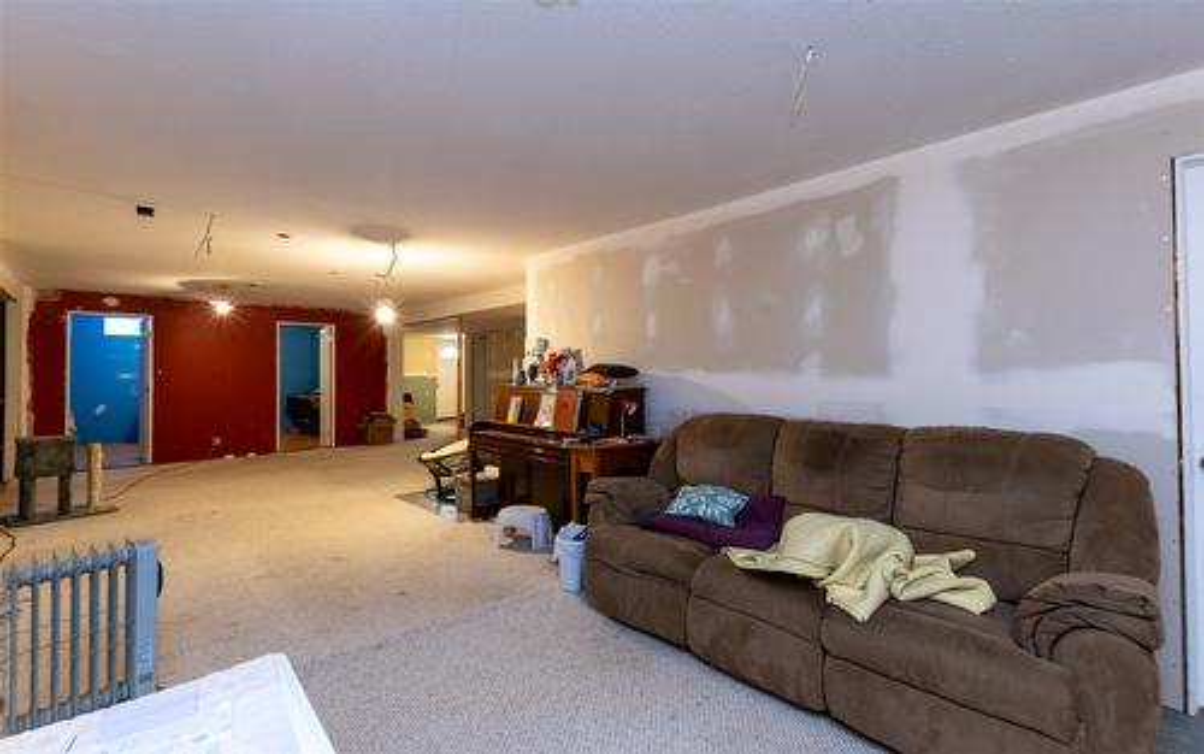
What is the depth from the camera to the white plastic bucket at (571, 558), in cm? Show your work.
Edges: (572, 522), (565, 591)
Actual size across the line of sight ≈ 38.4 cm
Apparent size = √((572 − 565)² + (591 − 522)²) = 69 px
Focal length ≈ 580 px
Distance = focal length × actual size / apparent size = 580 × 38.4 / 69 = 322.8 cm
